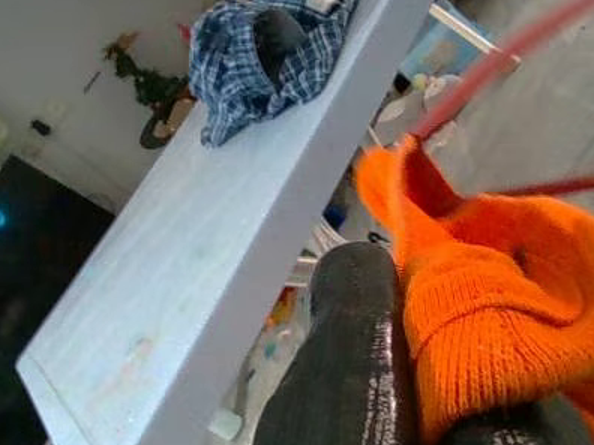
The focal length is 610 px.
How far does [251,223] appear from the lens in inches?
19.22

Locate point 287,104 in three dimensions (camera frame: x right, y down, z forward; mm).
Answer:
(-8, -114, 593)

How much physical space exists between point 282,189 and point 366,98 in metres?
0.115

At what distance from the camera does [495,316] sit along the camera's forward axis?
6.2 cm

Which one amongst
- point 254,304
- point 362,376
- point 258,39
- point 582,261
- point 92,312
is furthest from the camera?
point 92,312

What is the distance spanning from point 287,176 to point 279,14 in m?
0.170

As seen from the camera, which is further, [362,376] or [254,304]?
[254,304]

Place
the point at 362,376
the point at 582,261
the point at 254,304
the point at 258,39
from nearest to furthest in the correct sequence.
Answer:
the point at 362,376 → the point at 582,261 → the point at 254,304 → the point at 258,39

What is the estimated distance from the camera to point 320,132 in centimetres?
50.0

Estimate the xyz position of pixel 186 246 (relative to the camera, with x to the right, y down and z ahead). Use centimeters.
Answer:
(-10.7, 2.4, 61.5)

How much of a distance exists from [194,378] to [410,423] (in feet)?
1.309

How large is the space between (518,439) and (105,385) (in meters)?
0.561

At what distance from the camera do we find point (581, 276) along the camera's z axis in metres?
0.078

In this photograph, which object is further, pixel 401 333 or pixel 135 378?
pixel 135 378

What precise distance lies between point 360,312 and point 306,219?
41.9 centimetres

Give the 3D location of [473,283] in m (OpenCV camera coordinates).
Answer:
(0.020, 0.007, 0.067)

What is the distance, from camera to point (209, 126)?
0.729 m

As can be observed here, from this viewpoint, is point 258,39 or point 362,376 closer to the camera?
point 362,376

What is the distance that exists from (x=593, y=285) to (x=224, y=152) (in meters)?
0.663

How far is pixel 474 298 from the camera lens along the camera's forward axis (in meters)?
0.065

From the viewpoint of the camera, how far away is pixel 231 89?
588 millimetres

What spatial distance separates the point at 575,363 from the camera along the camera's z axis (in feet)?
0.191

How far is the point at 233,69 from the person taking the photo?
0.578 m
